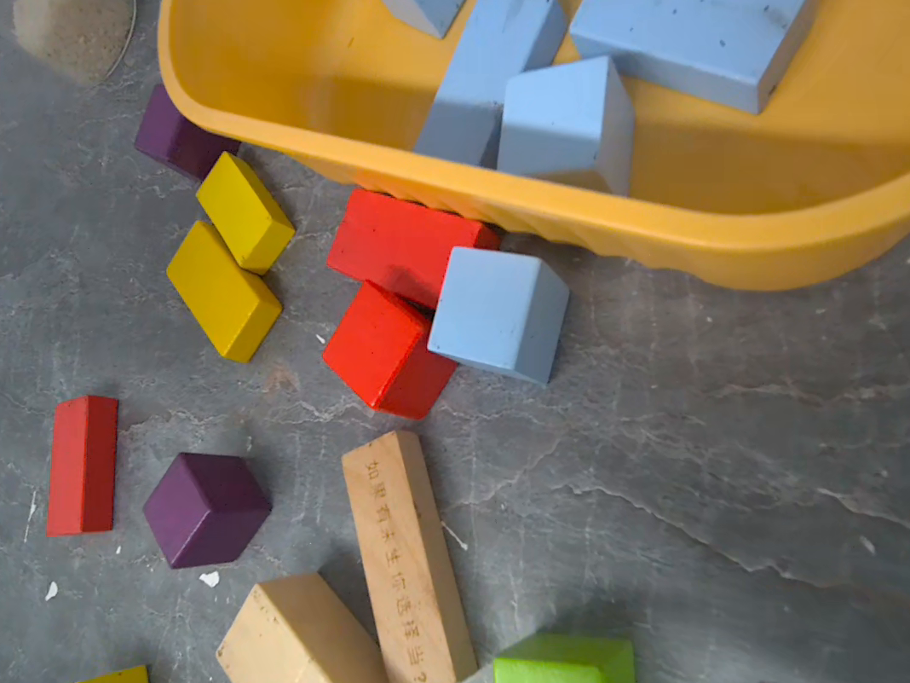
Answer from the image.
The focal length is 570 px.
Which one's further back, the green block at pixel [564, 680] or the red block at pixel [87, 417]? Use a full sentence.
Comparing the green block at pixel [564, 680] with the red block at pixel [87, 417], the object at greater depth is the red block.
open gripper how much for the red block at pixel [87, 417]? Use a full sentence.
The physical width of the red block at pixel [87, 417] comes out to 30 millimeters.
